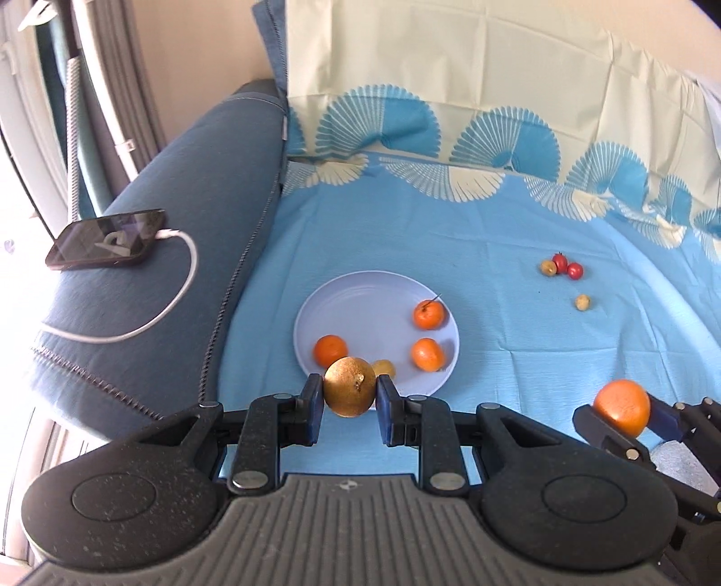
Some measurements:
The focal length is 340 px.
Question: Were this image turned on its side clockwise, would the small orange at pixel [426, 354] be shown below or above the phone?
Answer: below

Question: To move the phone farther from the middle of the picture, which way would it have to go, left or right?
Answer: left

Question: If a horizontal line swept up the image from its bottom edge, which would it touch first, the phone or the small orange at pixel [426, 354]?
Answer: the small orange

